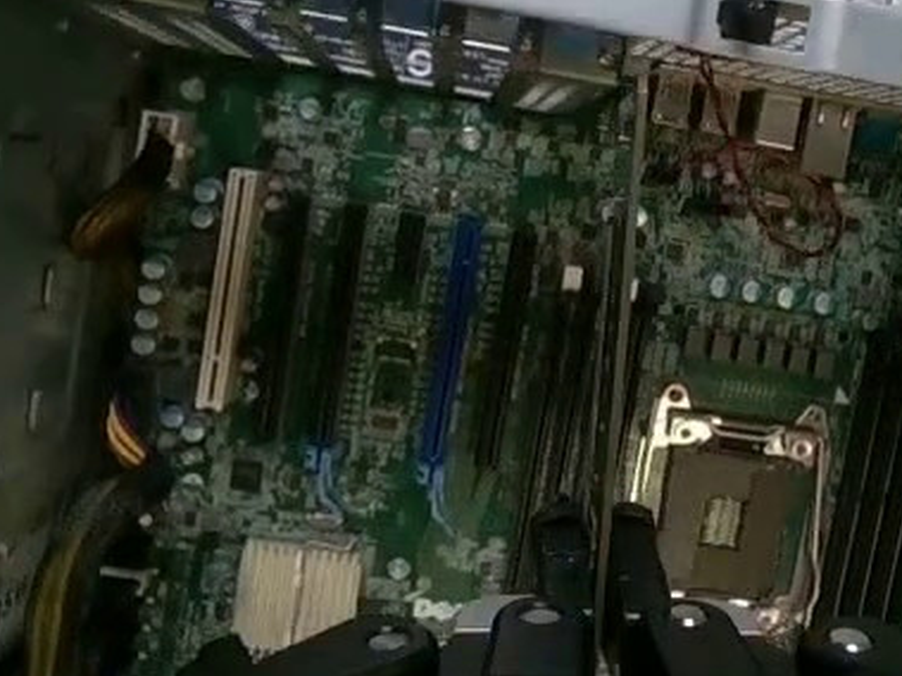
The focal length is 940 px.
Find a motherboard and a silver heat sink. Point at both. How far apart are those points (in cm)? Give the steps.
Motherboard: at (377, 170), depth ≈ 34.4 cm
Silver heat sink: at (298, 589), depth ≈ 34.7 cm
Offset across the image ≈ 15.8 cm
Depth offset = 34.7 - 34.4 = 0.3 cm
Total distance = √(offset across the image² + depth offset²) = √(15.8² + 0.3²) = 15.8 cm
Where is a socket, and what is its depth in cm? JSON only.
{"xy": [729, 515], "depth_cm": 36.6}
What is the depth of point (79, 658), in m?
0.279
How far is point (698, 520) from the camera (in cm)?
36.4
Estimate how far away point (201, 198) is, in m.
0.331
